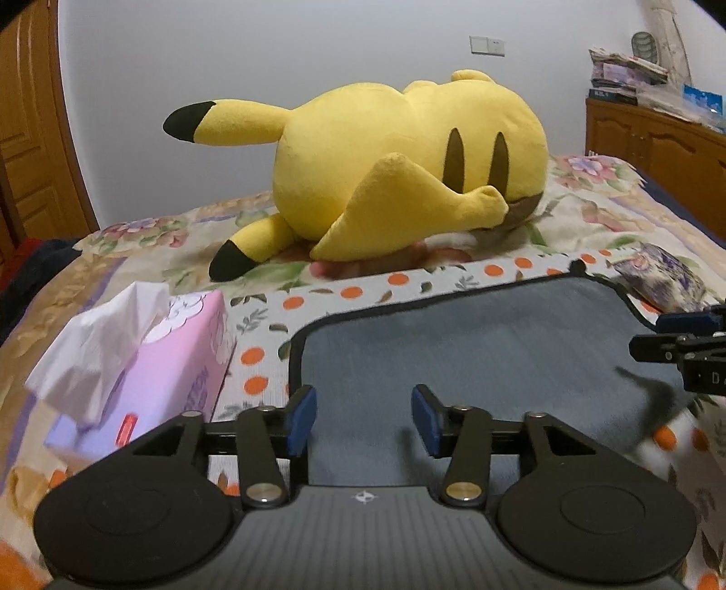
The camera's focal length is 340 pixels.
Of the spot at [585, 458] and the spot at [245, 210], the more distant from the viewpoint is the spot at [245, 210].
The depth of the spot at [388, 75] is 115.2 cm.
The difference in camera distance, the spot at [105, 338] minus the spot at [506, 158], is -22.0 cm.
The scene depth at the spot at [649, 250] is 27.6 cm.
